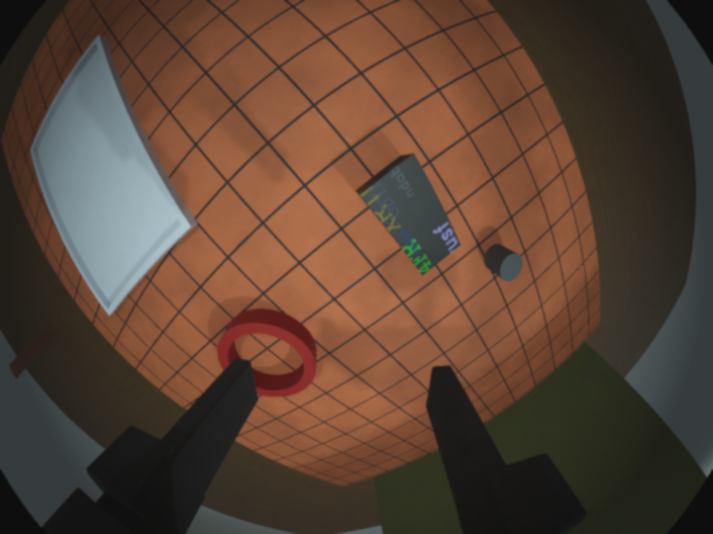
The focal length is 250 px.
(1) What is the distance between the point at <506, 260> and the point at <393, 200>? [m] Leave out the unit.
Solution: 0.12
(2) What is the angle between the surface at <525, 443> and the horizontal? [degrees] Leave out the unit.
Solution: 90
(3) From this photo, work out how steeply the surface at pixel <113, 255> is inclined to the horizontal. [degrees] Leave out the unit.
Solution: 0
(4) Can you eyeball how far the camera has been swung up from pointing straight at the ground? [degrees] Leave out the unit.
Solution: 23
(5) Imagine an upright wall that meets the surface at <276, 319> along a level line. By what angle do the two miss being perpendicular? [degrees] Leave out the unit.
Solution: 90
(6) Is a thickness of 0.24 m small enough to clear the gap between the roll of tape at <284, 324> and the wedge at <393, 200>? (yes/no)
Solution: no
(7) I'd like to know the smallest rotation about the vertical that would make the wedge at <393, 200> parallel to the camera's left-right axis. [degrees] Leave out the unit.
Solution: 51
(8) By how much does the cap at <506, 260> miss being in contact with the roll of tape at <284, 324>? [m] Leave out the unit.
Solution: 0.18
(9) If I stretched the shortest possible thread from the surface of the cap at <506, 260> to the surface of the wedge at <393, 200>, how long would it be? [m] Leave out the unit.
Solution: 0.03
